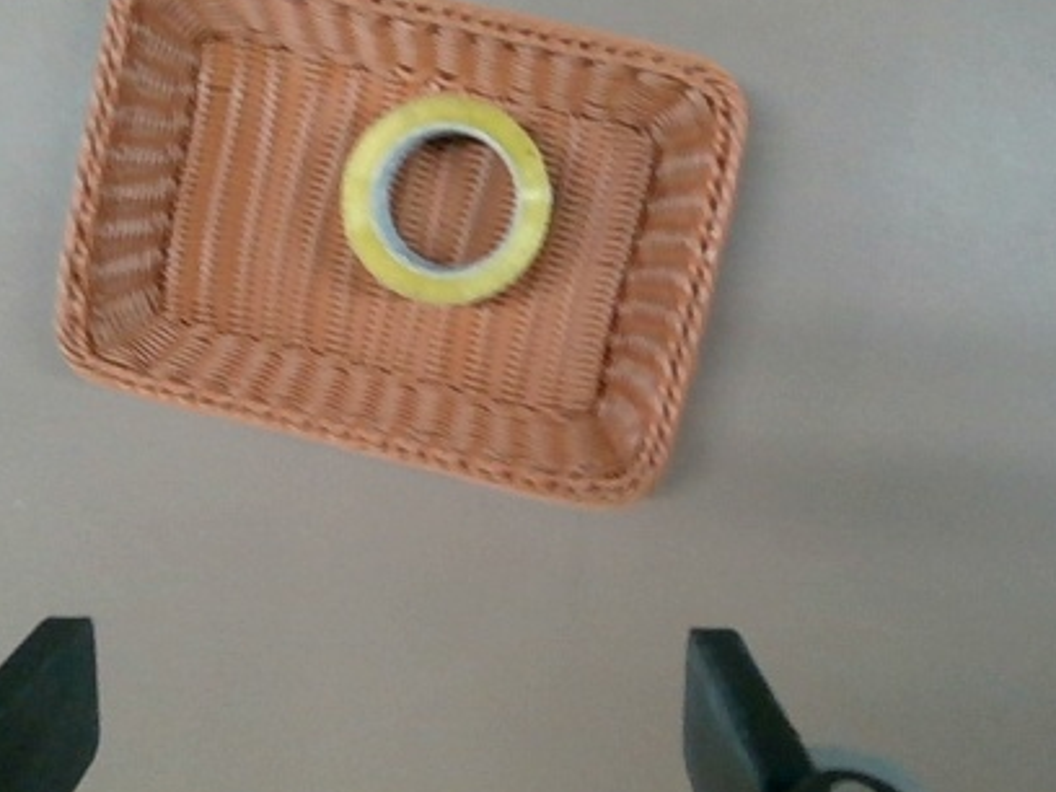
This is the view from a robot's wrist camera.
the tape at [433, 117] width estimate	5 inches.
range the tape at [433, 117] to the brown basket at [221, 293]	7 inches.
